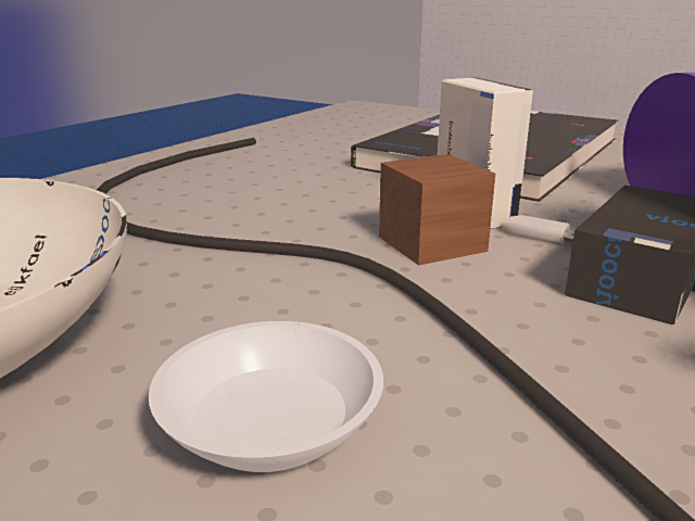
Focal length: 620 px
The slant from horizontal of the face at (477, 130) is 90°.
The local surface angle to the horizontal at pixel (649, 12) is 90°.
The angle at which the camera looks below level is 24°.
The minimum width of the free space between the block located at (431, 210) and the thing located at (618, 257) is 1.6 inches.
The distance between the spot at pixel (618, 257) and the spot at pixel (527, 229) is 2.7 inches.
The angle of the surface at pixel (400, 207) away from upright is 0°.
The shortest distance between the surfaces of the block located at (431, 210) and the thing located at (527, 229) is 0.8 inches.
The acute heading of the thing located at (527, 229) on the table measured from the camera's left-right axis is 31°.
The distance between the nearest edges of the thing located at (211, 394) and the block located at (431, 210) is 3.3 inches.
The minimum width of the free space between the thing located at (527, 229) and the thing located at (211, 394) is 5.3 inches.
